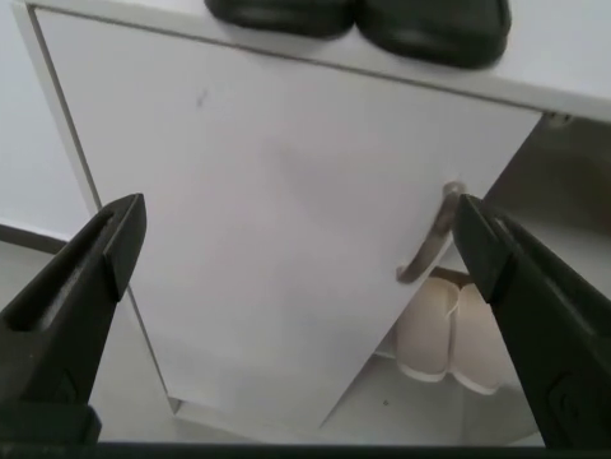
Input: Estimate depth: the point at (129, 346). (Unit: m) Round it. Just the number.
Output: 0.76
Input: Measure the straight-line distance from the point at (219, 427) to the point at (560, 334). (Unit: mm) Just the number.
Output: 733
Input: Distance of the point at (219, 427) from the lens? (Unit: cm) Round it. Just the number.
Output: 71
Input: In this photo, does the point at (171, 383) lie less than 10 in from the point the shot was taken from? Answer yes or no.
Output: no
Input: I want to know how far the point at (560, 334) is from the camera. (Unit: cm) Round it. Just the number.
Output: 8
